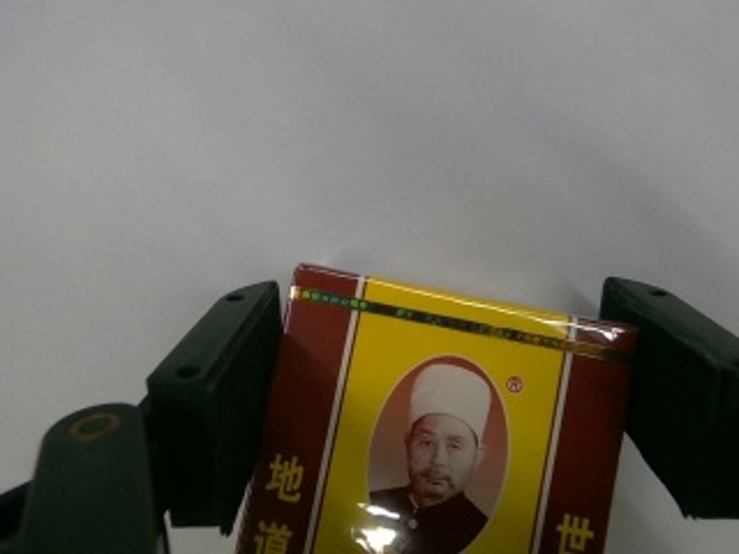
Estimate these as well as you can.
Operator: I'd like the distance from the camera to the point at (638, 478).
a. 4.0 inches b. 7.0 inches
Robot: a
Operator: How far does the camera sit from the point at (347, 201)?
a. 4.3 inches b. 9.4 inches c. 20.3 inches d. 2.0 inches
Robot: a
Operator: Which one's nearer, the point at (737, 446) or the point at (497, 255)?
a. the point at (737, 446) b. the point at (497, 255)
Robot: a
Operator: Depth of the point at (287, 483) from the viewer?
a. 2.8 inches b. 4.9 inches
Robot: a
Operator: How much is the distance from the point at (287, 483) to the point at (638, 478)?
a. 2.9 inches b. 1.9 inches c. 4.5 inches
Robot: a
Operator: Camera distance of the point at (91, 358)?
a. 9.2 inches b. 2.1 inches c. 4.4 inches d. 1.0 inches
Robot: c
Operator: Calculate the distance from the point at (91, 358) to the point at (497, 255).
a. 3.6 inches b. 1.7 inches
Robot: a
